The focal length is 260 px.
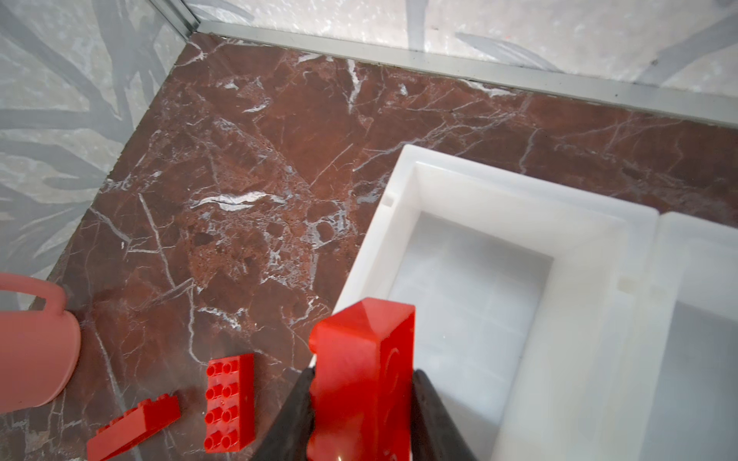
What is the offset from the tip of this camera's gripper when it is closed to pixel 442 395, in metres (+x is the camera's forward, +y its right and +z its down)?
(0.087, 0.059, 0.056)

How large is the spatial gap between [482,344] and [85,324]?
0.422 metres

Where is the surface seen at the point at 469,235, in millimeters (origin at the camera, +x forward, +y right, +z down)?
(203, 86, 2)

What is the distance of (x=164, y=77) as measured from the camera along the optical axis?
1.441 ft

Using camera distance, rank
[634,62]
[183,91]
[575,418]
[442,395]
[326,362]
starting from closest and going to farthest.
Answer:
[326,362] → [575,418] → [442,395] → [634,62] → [183,91]

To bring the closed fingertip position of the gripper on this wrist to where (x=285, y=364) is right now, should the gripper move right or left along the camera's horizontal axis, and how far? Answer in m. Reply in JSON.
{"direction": "left", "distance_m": 0.063}

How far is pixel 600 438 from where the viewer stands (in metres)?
0.100

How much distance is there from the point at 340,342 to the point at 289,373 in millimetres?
184

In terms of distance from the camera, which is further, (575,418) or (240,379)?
(240,379)

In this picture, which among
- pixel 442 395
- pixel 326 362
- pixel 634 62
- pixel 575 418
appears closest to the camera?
pixel 326 362

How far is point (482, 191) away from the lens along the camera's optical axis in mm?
150

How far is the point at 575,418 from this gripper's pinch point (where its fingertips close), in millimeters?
90

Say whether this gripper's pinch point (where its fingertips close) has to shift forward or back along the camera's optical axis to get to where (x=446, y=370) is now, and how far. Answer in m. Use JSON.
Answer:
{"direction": "forward", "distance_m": 0.090}

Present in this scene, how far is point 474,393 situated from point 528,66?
0.897 ft

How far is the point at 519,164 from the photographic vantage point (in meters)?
0.210

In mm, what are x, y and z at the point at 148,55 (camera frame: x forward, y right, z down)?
(411, -333, -261)

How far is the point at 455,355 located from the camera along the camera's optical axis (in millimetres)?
185

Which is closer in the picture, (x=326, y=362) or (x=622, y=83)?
(x=326, y=362)

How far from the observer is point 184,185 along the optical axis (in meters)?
0.313

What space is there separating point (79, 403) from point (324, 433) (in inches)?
14.66

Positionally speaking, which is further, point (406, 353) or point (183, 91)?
point (183, 91)

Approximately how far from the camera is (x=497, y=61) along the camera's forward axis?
0.257m

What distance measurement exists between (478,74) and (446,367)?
0.253 metres

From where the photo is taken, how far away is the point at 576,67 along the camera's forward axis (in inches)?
9.05

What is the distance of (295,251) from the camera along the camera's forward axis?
248 millimetres

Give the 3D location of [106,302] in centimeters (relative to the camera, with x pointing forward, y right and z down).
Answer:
(30.1, -29.2, 7.6)

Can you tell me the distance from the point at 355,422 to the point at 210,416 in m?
0.209
